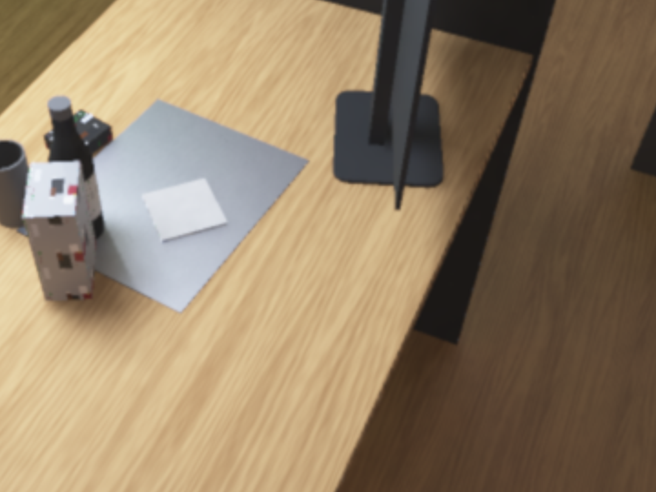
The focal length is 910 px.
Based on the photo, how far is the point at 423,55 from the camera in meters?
1.046

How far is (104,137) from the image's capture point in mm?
1424

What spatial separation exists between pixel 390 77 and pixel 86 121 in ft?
1.580

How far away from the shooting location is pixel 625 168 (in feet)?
9.037

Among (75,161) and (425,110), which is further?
(425,110)

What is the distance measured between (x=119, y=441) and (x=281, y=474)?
20.0 centimetres

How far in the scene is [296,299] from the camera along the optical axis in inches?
49.05

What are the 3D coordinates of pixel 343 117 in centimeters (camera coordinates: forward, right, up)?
(149.5, 2.3, 20.8)

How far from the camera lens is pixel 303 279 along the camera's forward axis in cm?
127.1

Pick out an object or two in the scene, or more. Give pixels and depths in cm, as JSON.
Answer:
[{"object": "box", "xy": [61, 230], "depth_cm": 111.5}, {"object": "mug", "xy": [2, 183], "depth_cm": 123.1}, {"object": "tile", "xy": [184, 210], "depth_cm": 133.4}, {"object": "monitor", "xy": [398, 62], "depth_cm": 132.4}]

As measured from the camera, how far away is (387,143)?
57.43 inches

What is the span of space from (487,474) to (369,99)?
952mm

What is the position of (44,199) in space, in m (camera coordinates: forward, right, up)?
(1.113, -0.353, 0.058)

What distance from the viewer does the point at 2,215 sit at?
4.201 ft

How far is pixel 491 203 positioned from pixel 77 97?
875 millimetres

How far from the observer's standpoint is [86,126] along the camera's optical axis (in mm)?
1419
